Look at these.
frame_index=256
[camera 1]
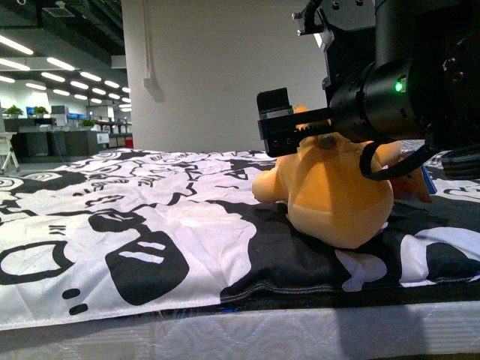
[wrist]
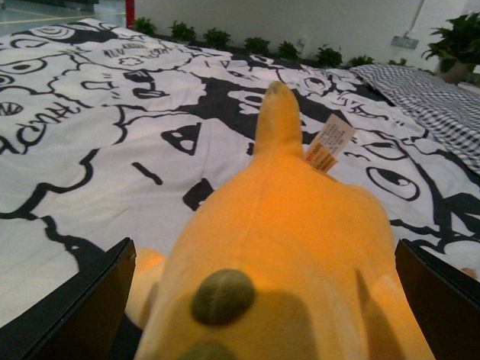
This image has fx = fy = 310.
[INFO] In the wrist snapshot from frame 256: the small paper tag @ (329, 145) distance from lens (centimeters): 21.0
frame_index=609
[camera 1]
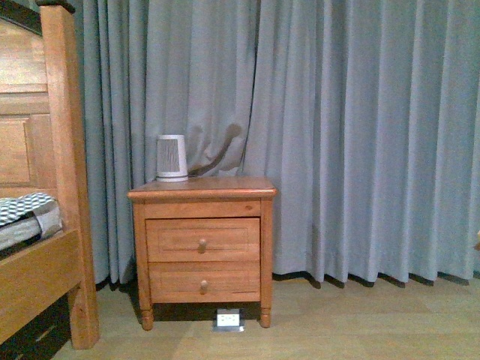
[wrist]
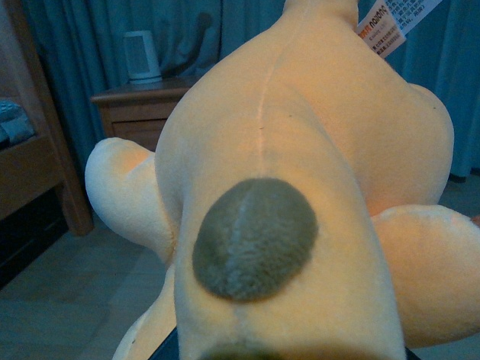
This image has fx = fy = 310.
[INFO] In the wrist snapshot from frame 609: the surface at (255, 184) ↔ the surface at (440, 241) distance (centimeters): 5.5
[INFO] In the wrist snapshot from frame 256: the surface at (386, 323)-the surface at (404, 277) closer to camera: surface at (404, 277)
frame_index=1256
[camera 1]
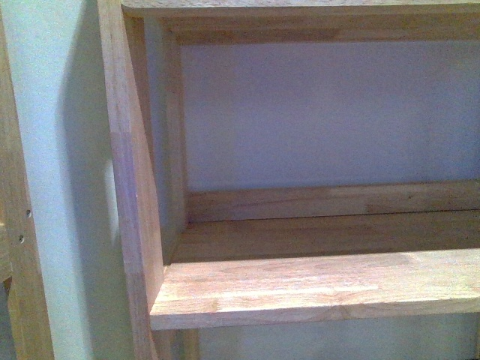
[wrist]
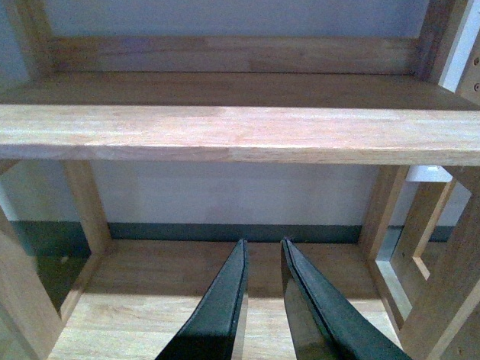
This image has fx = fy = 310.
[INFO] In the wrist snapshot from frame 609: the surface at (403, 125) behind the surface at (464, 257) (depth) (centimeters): 2.7
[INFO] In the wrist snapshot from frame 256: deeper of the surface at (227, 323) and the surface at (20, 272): surface at (20, 272)
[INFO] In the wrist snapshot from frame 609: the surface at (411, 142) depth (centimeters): 10.2
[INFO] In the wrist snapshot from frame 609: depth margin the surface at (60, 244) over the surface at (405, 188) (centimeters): 108.7
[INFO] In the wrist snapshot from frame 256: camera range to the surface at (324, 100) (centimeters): 80.1
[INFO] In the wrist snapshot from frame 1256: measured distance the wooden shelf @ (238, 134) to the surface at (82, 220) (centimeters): 52.8
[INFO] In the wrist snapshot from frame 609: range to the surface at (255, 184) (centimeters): 5.8
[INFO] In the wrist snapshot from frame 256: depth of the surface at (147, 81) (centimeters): 68.9
